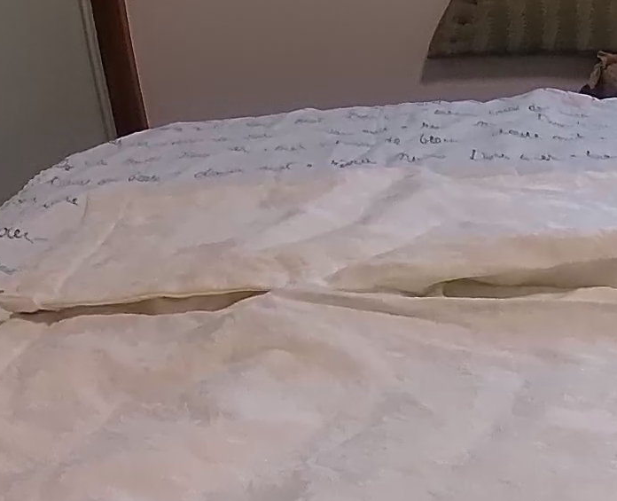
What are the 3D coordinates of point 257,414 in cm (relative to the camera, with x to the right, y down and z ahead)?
(-2.1, 6.6, 26.2)

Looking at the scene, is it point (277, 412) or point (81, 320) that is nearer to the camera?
point (277, 412)

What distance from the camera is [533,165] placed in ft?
1.702

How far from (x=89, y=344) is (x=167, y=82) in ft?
4.676

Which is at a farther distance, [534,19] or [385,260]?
[534,19]

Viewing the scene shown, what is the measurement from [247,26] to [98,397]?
1.415m

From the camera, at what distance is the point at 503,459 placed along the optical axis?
216 millimetres

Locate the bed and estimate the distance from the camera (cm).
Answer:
(473, 136), 61.9 cm

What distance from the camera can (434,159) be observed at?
1.837ft

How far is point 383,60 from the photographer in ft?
5.025

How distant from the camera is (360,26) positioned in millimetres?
1509

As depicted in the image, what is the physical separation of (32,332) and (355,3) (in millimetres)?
1321

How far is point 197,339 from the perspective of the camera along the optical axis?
0.320 m

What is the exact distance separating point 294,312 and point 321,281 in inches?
1.15

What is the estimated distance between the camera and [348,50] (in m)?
1.539

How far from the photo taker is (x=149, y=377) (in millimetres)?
298

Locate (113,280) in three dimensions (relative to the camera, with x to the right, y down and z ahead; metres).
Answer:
(-0.116, 0.015, 0.384)

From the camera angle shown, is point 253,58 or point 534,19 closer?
point 534,19
